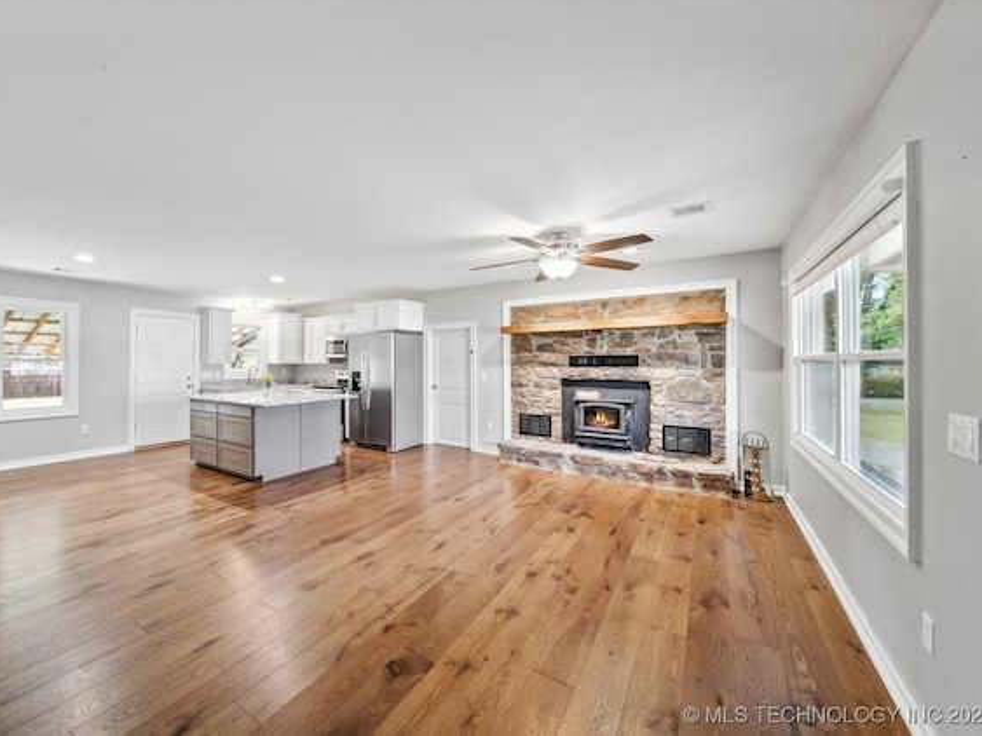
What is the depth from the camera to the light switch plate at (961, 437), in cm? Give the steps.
Opposite edges: (964, 414), (964, 459)
Actual size parallel to the image plane ≈ 13.6 cm
Size in the image = 459 - 414 = 45 px
Focal length ≈ 410 px
Distance from the camera = focal length · actual size / size in the image = 410 · 13.6 / 45 = 123.9 cm
